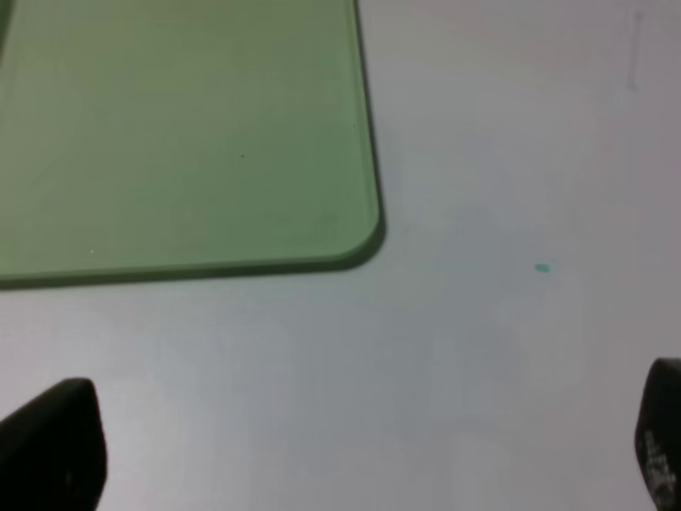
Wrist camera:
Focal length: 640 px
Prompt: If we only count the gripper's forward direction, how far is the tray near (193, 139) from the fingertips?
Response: Approximately 33.3 centimetres.

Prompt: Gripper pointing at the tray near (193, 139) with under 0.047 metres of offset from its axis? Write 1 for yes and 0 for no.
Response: 0

